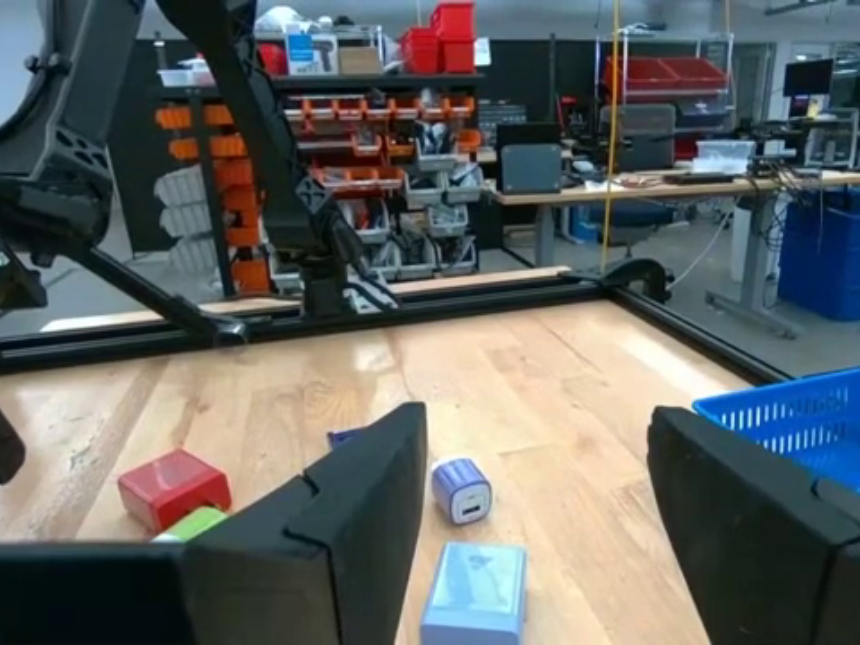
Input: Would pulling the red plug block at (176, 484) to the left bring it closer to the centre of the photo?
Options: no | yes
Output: no
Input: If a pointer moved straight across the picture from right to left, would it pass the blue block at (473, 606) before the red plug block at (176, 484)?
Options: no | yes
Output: yes
